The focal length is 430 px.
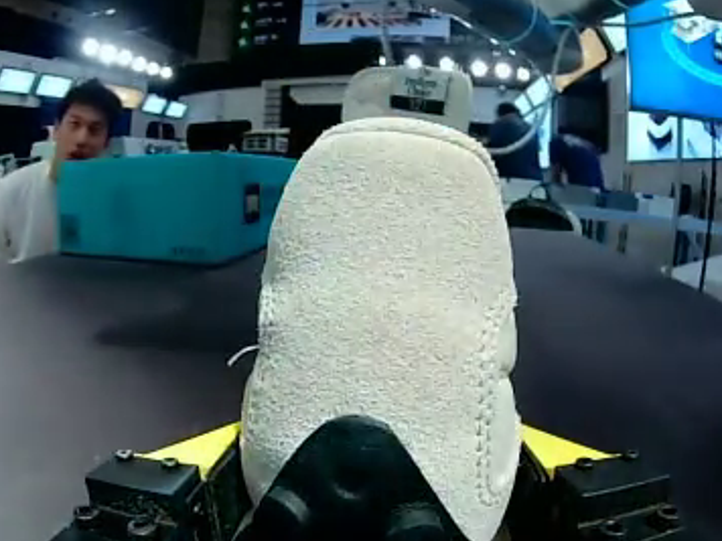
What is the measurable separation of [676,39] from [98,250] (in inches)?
68.62

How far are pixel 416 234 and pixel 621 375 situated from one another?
0.825ft

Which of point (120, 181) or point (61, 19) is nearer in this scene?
point (120, 181)

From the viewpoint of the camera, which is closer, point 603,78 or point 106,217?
point 106,217

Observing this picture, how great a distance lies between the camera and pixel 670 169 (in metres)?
3.33

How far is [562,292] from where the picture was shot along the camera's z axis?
1.467ft

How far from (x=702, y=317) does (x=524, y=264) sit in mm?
281

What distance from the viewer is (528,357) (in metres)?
0.28

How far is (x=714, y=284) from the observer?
1453mm

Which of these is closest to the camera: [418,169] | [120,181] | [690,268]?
[418,169]

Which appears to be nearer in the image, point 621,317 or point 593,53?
point 621,317

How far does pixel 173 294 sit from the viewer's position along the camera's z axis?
15.26 inches

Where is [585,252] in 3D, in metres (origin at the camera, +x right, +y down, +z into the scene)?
(0.414, -0.033, 0.718)

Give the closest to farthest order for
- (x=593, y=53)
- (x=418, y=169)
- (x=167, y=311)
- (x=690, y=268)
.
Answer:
(x=418, y=169) < (x=167, y=311) < (x=690, y=268) < (x=593, y=53)

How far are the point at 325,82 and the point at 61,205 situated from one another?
18.173 ft

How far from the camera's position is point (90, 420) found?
0.565ft

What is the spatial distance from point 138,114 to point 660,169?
678.6 centimetres

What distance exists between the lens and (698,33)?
97.9 centimetres

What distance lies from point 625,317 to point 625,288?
0.13 m

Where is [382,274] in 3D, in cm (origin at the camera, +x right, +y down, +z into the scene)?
(0.3, 0.1, 6.5)

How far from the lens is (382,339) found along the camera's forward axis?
0.06m

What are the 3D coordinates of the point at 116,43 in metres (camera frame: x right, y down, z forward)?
(-3.759, -3.412, 5.080)

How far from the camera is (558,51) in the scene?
561 mm
